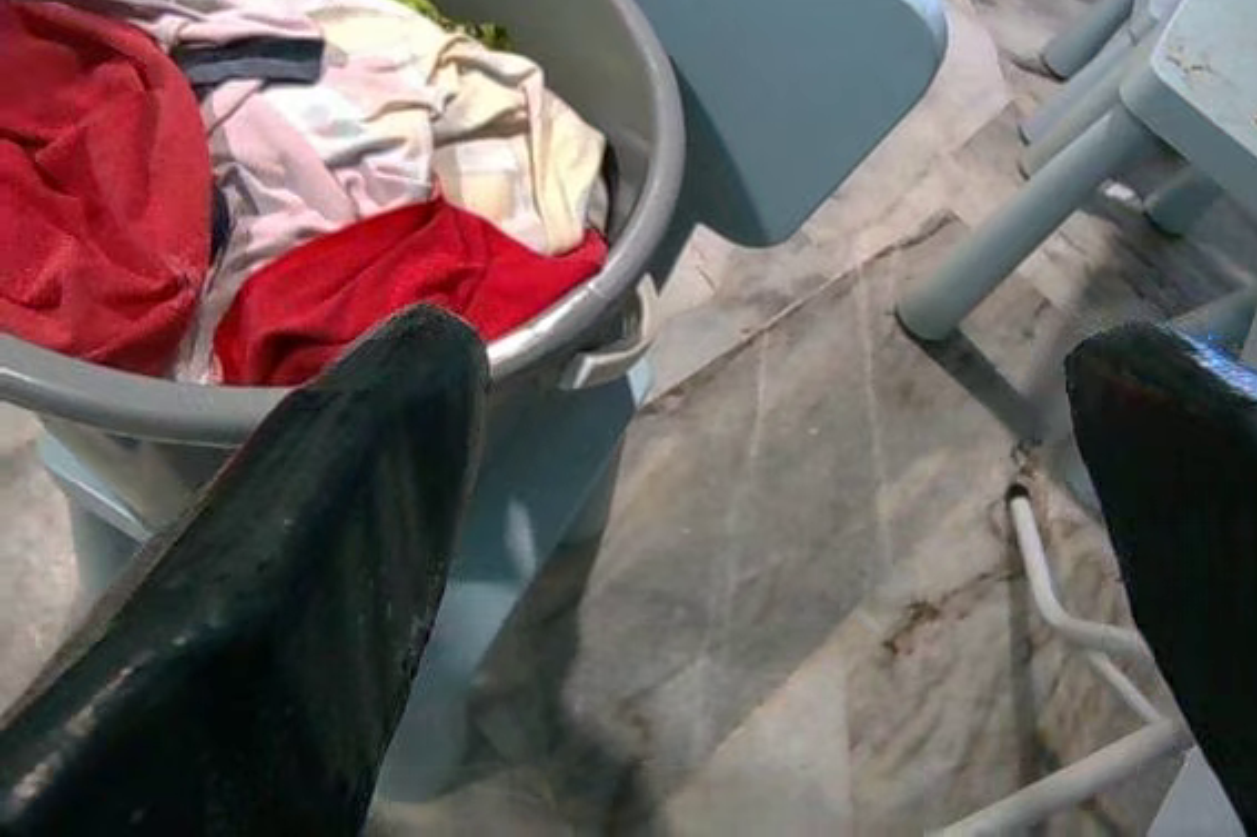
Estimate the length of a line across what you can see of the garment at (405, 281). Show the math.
Real span ≈ 15.1 cm
Edges: (222, 323), (599, 238)
Span in the image = √((599 - 222)² + (323 - 238)²) = 386 px
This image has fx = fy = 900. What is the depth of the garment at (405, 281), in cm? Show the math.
Depth = focal length × real span / span in the image = 900 × 15.1 / 386 = 35.2 cm
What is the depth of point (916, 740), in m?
0.935
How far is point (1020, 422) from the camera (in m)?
1.218
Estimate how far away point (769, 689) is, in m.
0.914
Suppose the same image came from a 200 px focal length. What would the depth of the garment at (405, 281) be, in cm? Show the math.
Depth = focal length × real span / span in the image = 200 × 15.1 / 386 = 7.8 cm
